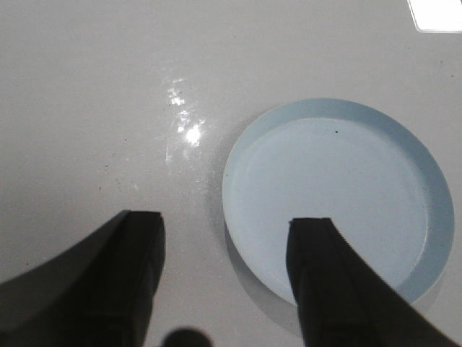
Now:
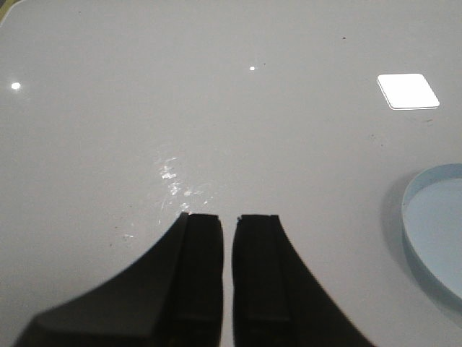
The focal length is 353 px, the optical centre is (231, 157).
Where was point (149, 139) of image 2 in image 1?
[151, 50]
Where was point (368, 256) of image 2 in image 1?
[424, 221]
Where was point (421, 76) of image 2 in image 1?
out of view
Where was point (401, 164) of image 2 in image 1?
out of view
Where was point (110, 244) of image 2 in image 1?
[101, 186]
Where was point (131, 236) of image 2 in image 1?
[127, 178]
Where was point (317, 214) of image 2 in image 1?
[363, 163]
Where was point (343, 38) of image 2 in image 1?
out of view
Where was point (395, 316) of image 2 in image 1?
[452, 298]
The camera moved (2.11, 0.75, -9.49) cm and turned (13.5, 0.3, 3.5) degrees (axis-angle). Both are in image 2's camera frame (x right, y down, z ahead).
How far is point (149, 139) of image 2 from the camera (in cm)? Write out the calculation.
Match in image 1: (151, 50)
Lens distortion: small
Without the rotation = (151, 50) rotated by (-13.5, -0.3, -3.5) degrees = (149, 141)
Shift in y = 141 - 139 = 2 px, too small to triangulate
Depth ≈ 47.1 cm
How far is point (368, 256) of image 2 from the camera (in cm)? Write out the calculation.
Match in image 1: (424, 221)
Lens distortion: small
Without the rotation = (424, 221) rotated by (-13.5, -0.3, -3.5) degrees = (442, 299)
Shift in x = 442 - 368 = 74 px
Pixels from centre = 442 - 231 = 211 px
Depth = (focal length × move right - pixels from centre × move ahead) / shift = (353 × 2.11 - 211 × (-9.49)) / 74 = (744.83 - (-2002.39)) / 74 = 2747.22 / 74 = 37.1 cm
